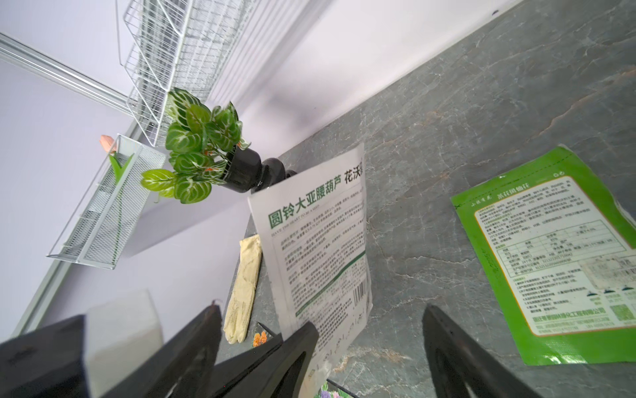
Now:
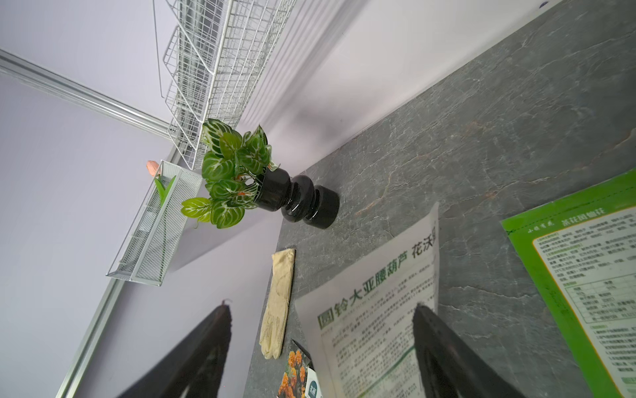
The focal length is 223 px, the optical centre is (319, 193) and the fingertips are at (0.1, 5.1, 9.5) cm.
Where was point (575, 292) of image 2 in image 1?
[504, 253]
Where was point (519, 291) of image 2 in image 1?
[462, 256]
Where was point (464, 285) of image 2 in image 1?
[418, 255]
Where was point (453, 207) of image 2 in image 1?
[413, 187]
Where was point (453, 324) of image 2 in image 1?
[407, 290]
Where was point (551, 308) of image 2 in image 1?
[485, 269]
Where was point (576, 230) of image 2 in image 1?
[508, 202]
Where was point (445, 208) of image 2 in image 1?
[406, 189]
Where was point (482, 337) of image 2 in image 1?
[430, 299]
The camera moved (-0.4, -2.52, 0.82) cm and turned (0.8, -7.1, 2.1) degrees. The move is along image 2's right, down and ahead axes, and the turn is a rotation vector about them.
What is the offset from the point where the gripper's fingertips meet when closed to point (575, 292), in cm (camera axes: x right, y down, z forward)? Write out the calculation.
In image 1: (504, 253)
Lens distortion: small
With the camera's turn undone = (504, 253) rotated by (-0.8, 7.1, -2.1) degrees = (560, 256)
Disparity in y = 256 - 292 = -36 px
Pixels from centre = 256 - 193 = 63 px
Depth = (focal length × move down - pixels from centre × move ahead) / disparity = (223 × (-2.52) - 63 × 0.82) / (-36) = (-561.96 - 51.66) / (-36) = -613.62 / (-36) = 17.0 cm
Right of the camera ≈ 19.6 cm
Down from the camera ≈ 7.1 cm
From the fingertips = (right, down, depth) - fingertips = (19.6, 7.1, 17.0) - (0.1, 5.1, 9.5) = (19.5, 2.0, 7.5) cm
Between the fingers? no
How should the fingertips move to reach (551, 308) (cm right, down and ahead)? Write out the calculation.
In image 1: (485, 269)
Lens distortion: small
With the camera's turn undone = (485, 269) rotated by (-0.8, 7.1, -2.1) degrees = (537, 274)
Disparity in y = 274 - 308 = -34 px
Pixels from centre = 274 - 193 = 81 px
Depth = (focal length × move down - pixels from centre × move ahead) / disparity = (223 × (-2.52) - 81 × 0.82) / (-34) = (-561.96 - 66.42) / (-34) = -628.38 / (-34) = 18.5 cm
Right of the camera ≈ 19.3 cm
Down from the camera ≈ 9.0 cm
From the fingertips = (right, down, depth) - fingertips = (19.3, 9.0, 18.5) - (0.1, 5.1, 9.5) = (19.2, 3.9, 9.0) cm
Between the fingers? no
